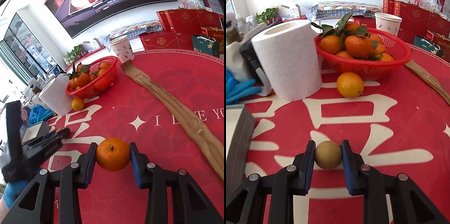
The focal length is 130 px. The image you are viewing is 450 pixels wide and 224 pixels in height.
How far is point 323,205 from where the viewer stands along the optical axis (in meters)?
0.097

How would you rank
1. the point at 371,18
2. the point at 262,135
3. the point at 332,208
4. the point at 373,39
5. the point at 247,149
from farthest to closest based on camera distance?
the point at 371,18 > the point at 373,39 > the point at 262,135 > the point at 247,149 > the point at 332,208

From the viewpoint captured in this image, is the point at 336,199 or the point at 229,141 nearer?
the point at 336,199

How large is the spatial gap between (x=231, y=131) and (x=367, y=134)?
200mm

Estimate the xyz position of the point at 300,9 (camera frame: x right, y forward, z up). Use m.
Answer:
(-0.447, 1.166, 1.323)

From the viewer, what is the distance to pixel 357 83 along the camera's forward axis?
0.513 ft

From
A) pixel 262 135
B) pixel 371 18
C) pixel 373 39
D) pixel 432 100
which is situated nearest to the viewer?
pixel 262 135

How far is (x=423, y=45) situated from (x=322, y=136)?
50.57 inches

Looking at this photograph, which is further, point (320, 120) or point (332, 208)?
point (320, 120)

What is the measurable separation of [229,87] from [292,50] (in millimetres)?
133

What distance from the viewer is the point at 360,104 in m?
0.169

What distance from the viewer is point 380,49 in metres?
0.196

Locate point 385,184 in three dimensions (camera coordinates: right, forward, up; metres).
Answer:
(0.031, 0.067, -0.046)

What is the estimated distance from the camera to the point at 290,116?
161 mm

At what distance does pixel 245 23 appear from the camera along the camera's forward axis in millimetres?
148

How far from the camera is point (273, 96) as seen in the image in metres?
0.186

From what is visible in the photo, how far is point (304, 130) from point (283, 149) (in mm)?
34

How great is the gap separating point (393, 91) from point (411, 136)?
78 millimetres

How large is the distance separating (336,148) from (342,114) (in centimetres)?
6.1

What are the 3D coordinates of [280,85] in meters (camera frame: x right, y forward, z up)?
(-0.080, 0.160, 0.037)

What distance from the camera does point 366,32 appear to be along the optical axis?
0.585 ft

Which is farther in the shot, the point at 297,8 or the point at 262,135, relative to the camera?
the point at 297,8

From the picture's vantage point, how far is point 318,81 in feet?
0.591
